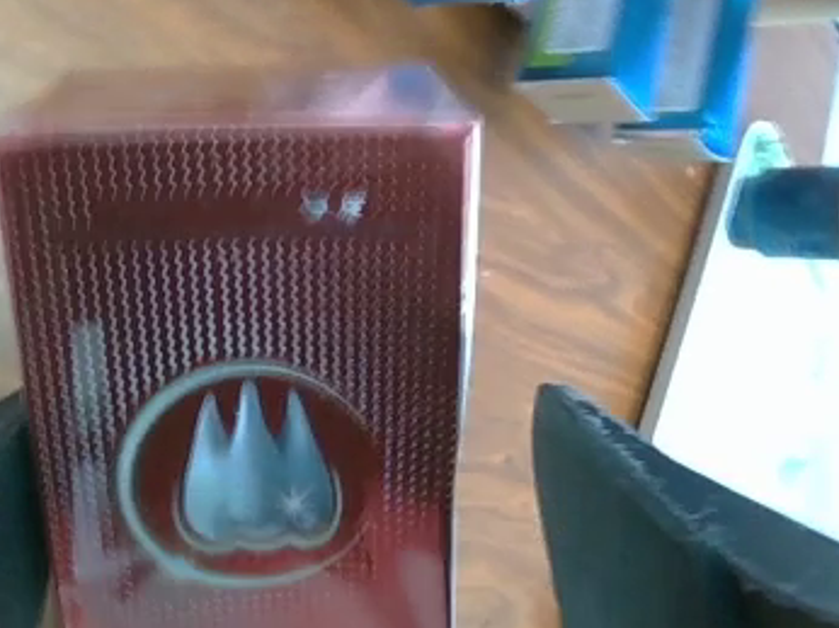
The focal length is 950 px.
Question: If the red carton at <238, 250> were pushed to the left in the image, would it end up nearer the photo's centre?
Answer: no

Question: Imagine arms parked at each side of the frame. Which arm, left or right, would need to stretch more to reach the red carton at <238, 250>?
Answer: right

